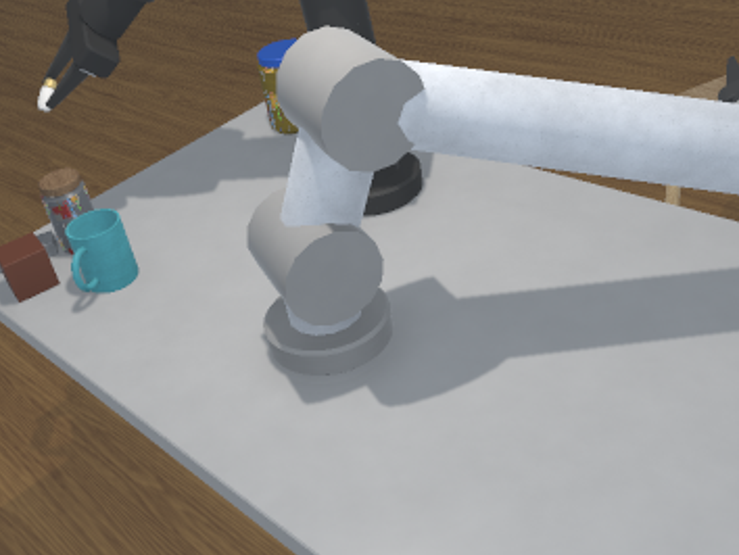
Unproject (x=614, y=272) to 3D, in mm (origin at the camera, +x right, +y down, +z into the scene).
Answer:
(268, -5, 1027)

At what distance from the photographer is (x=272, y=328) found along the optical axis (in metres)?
0.972

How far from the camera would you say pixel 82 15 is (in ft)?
3.714

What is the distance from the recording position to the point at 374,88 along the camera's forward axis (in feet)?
2.662

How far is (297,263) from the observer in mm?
865

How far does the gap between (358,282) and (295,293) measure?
0.068 metres

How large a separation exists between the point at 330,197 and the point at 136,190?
1.970 feet

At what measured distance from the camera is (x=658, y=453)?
80.7 centimetres

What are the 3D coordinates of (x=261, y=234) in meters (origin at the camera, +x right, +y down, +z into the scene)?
(-0.113, -0.045, 0.927)

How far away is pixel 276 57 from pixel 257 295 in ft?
1.513

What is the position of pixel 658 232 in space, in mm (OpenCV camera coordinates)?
(329, -51, 1076)

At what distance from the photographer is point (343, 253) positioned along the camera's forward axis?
884mm

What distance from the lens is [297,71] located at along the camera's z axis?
853 millimetres

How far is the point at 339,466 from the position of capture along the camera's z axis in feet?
2.759

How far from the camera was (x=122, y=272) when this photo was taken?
3.731 ft
